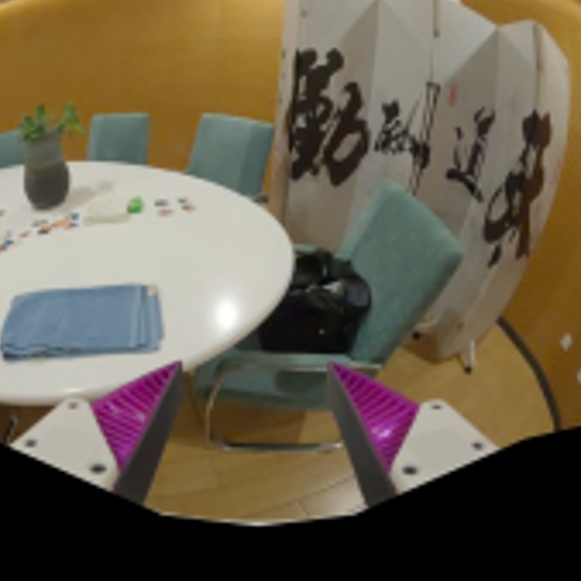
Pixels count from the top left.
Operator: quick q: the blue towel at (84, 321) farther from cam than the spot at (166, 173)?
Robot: No
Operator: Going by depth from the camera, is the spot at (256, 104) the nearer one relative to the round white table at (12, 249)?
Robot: No
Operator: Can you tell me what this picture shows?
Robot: A robot gripper with open jaws faces a round white table with a folded blue cloth, a potted plant and small scattered items, surrounded by teal chairs, one holding a black bag, with a calligraphy folding screen behind.
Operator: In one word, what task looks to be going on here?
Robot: Folding
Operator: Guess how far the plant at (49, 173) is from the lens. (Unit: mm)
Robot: 744 millimetres
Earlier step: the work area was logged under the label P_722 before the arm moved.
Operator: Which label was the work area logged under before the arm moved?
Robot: P_722
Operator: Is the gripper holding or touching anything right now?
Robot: No, nothing
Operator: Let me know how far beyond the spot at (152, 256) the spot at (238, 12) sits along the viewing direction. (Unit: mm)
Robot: 1102 millimetres
